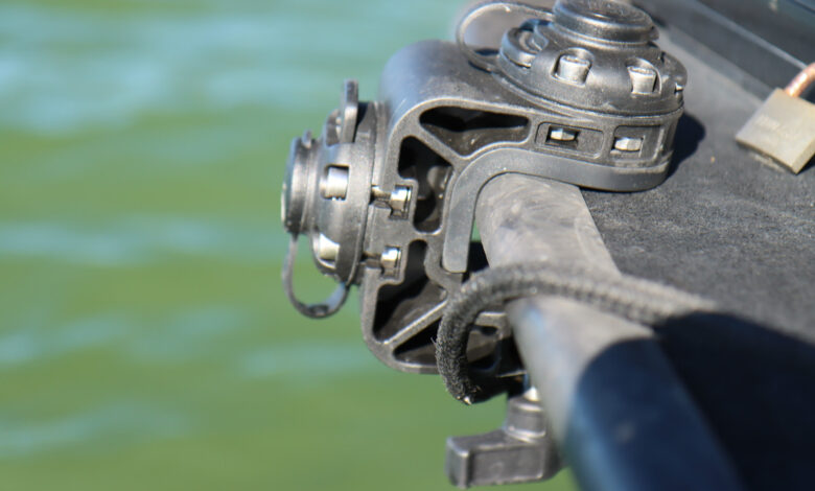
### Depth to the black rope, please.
Its depth is about 44.3 cm.

